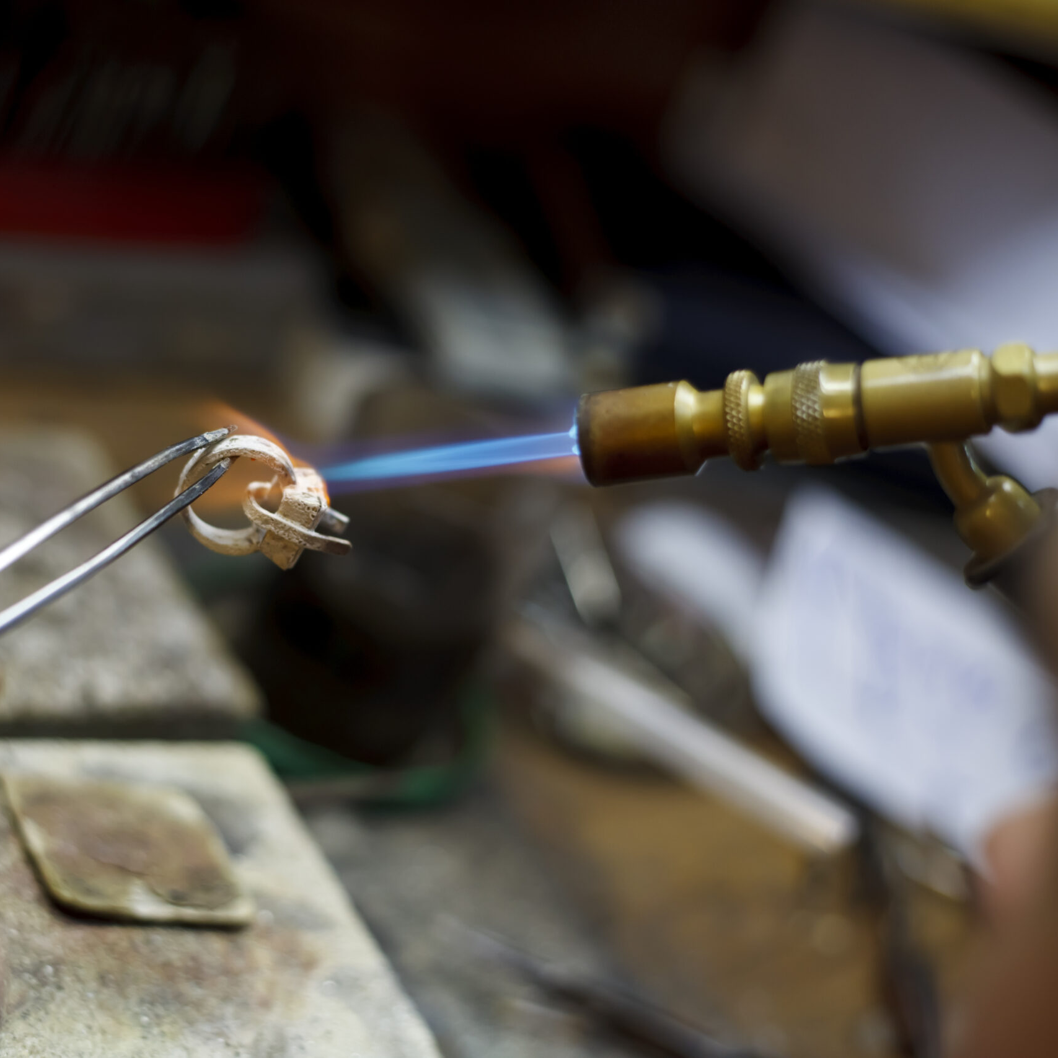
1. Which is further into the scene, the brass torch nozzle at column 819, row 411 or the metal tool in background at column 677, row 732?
metal tool in background
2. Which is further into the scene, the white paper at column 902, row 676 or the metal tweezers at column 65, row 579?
white paper
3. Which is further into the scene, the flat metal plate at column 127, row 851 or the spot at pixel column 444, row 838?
spot at pixel column 444, row 838
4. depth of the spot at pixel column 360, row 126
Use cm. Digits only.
73.9
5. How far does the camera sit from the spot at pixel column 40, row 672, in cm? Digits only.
42.4
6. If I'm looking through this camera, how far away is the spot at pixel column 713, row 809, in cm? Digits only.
57.3
